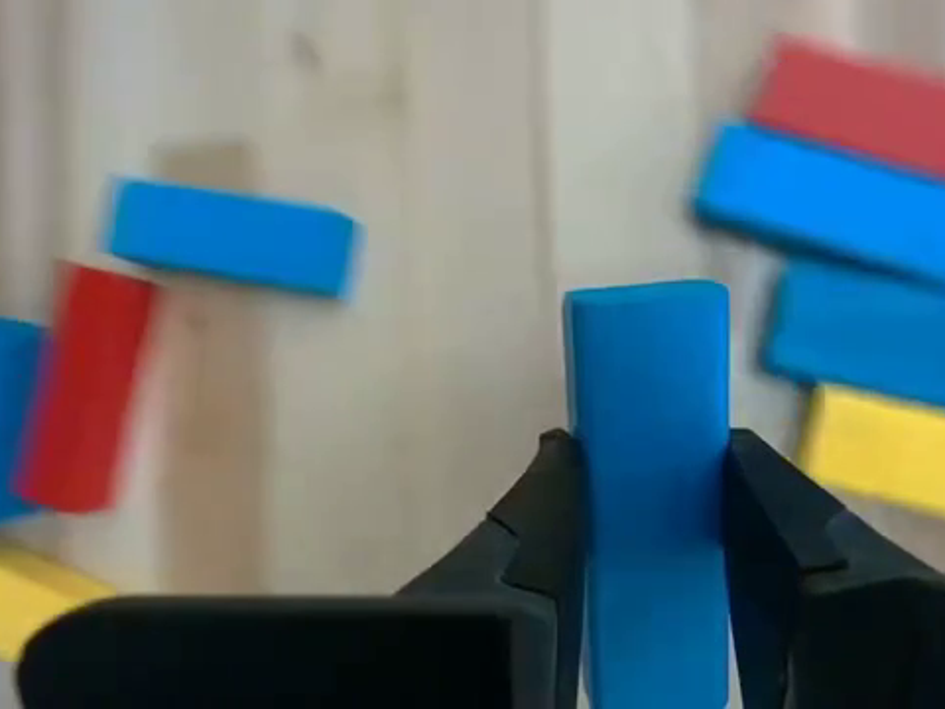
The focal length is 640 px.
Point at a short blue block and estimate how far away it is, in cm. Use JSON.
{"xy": [239, 237], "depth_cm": 18.7}
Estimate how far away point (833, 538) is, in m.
0.070
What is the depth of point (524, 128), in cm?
19.1
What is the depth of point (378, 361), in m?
0.195
